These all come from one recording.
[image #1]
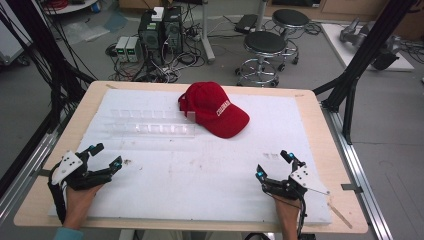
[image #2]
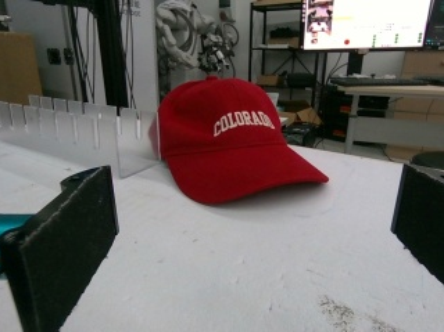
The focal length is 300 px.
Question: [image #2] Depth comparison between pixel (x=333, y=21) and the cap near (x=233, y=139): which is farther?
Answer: Pixel (x=333, y=21)

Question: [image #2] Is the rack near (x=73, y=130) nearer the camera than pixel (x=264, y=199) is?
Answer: No

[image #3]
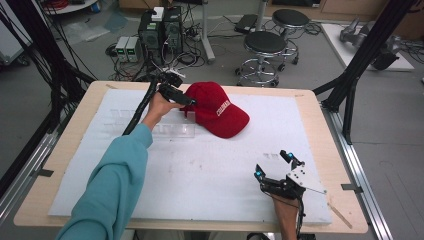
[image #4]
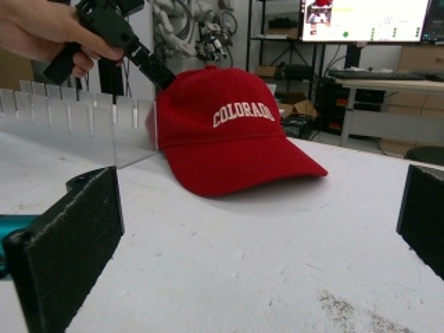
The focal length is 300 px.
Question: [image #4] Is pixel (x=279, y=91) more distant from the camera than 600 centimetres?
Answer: No

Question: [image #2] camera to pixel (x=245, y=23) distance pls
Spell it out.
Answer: Three hundred twenty-six centimetres

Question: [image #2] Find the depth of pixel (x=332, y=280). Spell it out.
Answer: Nineteen centimetres

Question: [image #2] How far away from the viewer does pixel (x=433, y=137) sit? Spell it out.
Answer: One hundred sixty-three centimetres

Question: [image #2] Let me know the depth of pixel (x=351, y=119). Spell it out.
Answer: One hundred seventy-four centimetres

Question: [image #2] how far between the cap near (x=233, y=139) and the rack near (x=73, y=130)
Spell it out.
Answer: Nineteen centimetres

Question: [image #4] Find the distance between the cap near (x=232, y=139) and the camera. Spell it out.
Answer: Thirty-two centimetres

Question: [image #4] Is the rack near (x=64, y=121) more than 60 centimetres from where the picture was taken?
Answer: No

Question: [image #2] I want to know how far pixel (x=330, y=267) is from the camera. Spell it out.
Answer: Twenty centimetres

